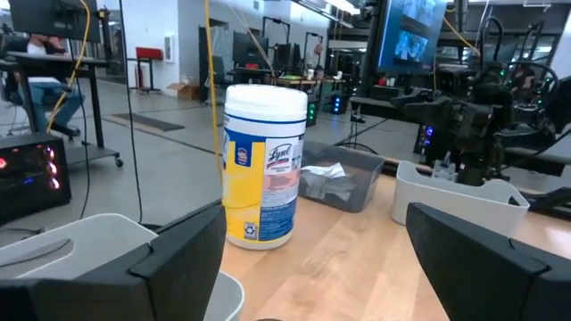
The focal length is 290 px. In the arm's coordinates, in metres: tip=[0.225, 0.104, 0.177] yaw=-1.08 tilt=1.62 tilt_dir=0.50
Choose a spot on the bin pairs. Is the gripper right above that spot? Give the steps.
Bin pairs: at (364, 183)
Where the gripper would land: below the image
Error right in the image ≈ 0.132 m
Error up in the image ≈ 0.373 m
Image right, in the arm's axes = (cos(yaw), sin(yaw)) = (cos(-1.08), sin(-1.08)) = (0.471, -0.882)
Image up, in the arm's axes = (-sin(yaw), cos(yaw)) = (0.882, 0.471)
Move = error right * image right + error up * image up = 0.132 * (0.471, -0.882) + 0.373 * (0.882, 0.471) = (0.391, 0.059) m
Target = tip + move = (0.225, 0.104) + (0.391, 0.059) = (0.616, 0.163) m
Length of the move = sqrt(0.391^2 + 0.059^2) = 0.395 m
Lined up (within 0.02 m)? 0.395 >= 0.02, so no
